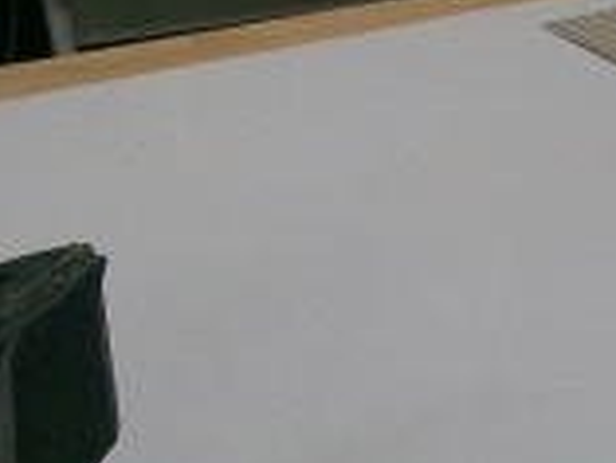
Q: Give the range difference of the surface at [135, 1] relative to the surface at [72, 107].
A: Relative to the surface at [72, 107], the surface at [135, 1] is further back by 50.5 inches.
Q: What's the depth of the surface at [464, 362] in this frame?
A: By my estimate, the surface at [464, 362] is 10.0 inches from the camera.
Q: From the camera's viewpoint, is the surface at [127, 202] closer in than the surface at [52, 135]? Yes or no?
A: yes
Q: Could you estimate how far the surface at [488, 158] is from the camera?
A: The surface at [488, 158] appears at a camera distance of 14.2 inches.
